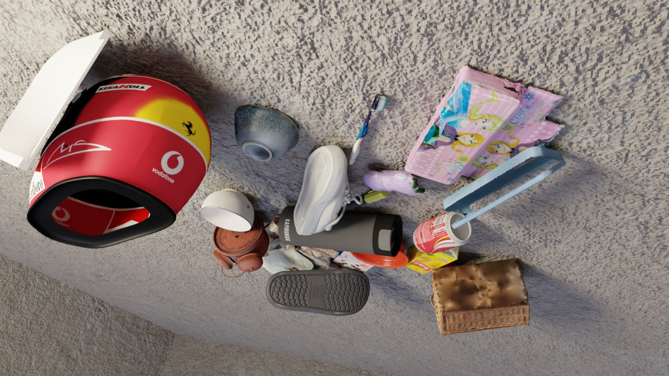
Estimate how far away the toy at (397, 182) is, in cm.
80.1
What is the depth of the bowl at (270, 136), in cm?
76.1
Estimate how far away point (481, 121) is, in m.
0.639
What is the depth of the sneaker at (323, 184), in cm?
84.3
